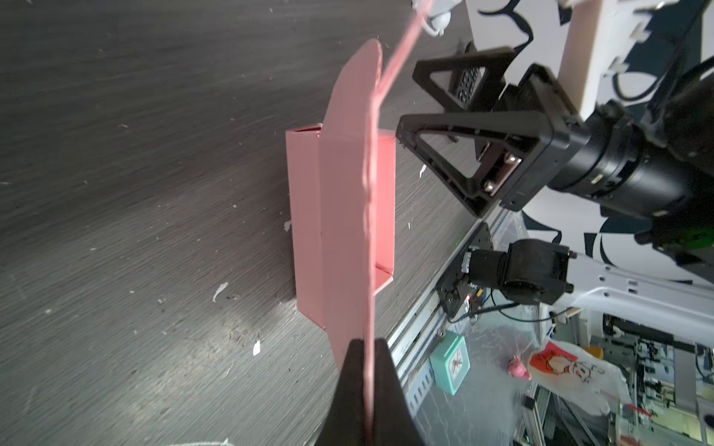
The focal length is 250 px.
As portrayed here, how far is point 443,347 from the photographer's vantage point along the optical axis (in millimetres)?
385

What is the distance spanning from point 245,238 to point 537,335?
864 millimetres

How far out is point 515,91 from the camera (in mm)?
191

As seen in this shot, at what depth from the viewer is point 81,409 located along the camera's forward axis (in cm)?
15.4

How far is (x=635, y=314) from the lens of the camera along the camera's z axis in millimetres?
315

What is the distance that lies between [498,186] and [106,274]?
255 millimetres

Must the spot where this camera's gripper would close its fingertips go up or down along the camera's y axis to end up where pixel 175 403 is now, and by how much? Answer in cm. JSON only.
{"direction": "down", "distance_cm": 8.1}

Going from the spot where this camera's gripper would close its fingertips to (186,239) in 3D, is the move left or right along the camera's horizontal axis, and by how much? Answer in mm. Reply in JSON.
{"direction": "left", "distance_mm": 136}

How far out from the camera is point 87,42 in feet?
0.514

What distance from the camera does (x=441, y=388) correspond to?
38.5 centimetres

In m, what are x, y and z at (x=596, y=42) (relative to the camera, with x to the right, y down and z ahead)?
(0.127, -0.088, 0.137)

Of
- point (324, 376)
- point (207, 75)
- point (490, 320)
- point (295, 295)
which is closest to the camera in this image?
point (207, 75)

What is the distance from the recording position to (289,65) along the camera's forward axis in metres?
0.245

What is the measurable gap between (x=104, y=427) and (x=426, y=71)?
1.096ft

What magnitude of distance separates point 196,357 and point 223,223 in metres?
0.098

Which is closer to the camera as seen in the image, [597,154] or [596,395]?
[597,154]

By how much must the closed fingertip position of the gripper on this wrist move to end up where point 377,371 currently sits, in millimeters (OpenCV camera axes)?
(4, -7, -20)

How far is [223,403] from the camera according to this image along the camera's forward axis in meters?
0.205

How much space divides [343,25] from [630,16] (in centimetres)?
25.3

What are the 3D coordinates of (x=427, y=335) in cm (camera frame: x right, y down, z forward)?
(9.5, 17.8, 38.6)

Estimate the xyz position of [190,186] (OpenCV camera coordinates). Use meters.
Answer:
(-0.135, -0.019, 0.191)

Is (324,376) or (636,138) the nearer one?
(636,138)

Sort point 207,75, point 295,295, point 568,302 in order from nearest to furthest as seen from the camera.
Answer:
1. point 207,75
2. point 295,295
3. point 568,302

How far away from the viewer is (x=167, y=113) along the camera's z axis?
18.3 cm

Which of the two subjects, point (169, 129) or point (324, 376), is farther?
point (324, 376)

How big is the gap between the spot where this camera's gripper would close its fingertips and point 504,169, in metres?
0.126

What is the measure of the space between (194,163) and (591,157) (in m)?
0.287
